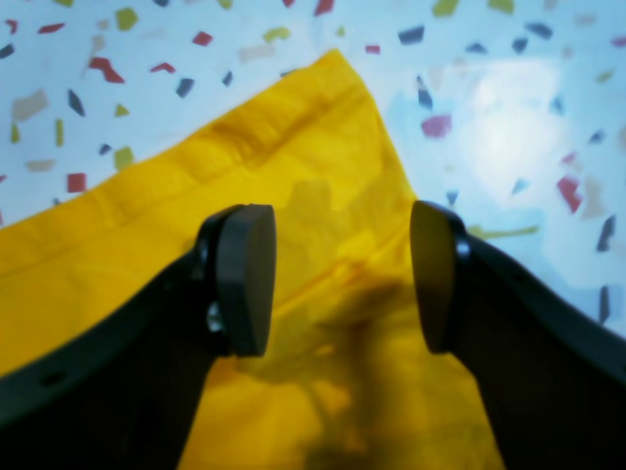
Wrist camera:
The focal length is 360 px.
What depth does the camera see the surface at (602, 187) at? Report lengths in mm.
Answer:
145 mm
Any idea how far the surface at (158, 259) is from the surface at (602, 187)? Report lengths in mm.
Answer:
197 mm
Along the viewing direction, how far away is the surface at (397, 27)? Report lengths in mm.
Answer:
168 mm
For the surface at (227, 230) and the surface at (324, 224), which is farther from the camera?
Answer:
The surface at (324, 224)
What distance separates the surface at (389, 218) from the camera? Report lengths in mm.
Answer:
153 mm
Quick one: depth of the surface at (388, 343)? Report lengths in mm.
Answer:
146 mm
Tell me the distance between the surface at (324, 224) and the surface at (388, 343). Report lengths in mm.
Answer:
57 mm
What's the depth to the surface at (158, 259)? Report lengths in mm.
Answer:
167 mm
